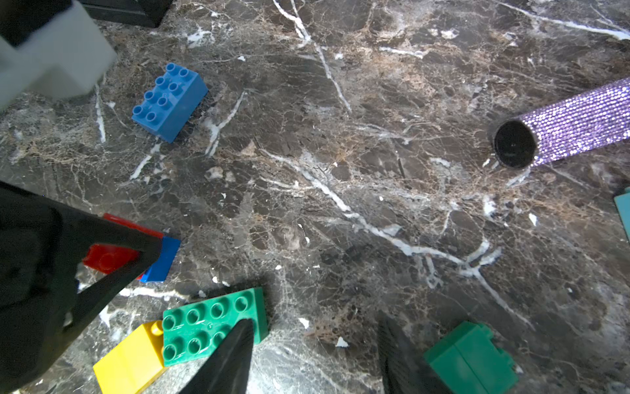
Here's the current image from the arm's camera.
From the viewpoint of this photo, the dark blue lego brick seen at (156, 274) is 16.8 centimetres away.
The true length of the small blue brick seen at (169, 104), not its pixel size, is 6.4 centimetres.
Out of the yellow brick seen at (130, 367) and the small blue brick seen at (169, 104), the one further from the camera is the small blue brick.
